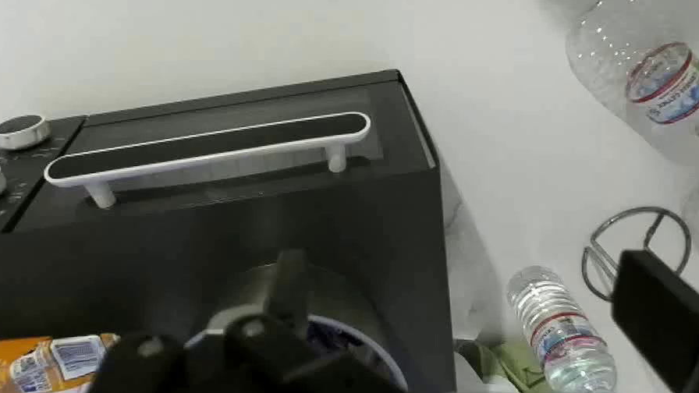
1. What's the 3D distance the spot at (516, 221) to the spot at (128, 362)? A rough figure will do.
Roughly 56 centimeters in a straight line.
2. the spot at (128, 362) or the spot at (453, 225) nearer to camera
The spot at (128, 362), I think.
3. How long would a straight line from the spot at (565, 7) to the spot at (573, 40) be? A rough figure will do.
About 3 centimeters.
